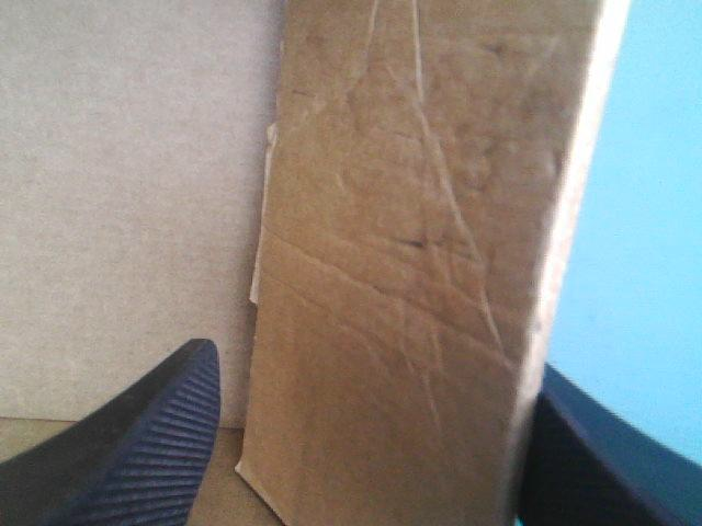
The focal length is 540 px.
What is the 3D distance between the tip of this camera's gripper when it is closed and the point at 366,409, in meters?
0.011

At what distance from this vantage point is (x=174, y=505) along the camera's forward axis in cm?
9.7

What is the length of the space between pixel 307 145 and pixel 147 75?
0.078m

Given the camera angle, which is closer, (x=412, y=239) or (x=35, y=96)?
(x=412, y=239)

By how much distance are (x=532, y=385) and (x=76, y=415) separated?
16.7 centimetres

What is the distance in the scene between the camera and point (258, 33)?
192 mm

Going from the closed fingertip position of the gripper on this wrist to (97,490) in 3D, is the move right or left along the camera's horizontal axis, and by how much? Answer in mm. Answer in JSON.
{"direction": "left", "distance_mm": 32}

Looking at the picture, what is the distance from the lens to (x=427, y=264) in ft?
0.374

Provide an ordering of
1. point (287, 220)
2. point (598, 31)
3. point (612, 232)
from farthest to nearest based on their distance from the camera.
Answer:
point (612, 232), point (287, 220), point (598, 31)

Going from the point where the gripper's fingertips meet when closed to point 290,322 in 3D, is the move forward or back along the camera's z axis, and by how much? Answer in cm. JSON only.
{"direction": "forward", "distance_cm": 3.3}

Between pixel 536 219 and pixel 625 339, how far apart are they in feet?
0.495

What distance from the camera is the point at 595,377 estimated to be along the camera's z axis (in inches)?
8.58

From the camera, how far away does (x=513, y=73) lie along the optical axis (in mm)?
99

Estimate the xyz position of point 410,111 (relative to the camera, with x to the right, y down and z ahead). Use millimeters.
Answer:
(13, -28, 119)

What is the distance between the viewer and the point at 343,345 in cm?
13.5

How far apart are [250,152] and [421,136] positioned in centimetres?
9.4

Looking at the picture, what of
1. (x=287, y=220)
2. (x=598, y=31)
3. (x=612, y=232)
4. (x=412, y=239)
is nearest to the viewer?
(x=598, y=31)

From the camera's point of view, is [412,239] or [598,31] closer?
[598,31]

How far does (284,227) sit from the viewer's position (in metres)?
0.158

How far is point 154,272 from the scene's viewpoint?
0.195 m

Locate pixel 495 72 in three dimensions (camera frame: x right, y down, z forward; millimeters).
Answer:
(27, -31, 102)

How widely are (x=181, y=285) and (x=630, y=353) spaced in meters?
0.176

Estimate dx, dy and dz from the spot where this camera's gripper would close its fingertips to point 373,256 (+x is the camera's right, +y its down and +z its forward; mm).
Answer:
(4, -28, 5)

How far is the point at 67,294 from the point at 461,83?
15.7 cm

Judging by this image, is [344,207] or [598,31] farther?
[344,207]

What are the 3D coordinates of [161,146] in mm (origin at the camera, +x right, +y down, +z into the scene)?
(-66, -32, 192)

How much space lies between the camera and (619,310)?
0.216m
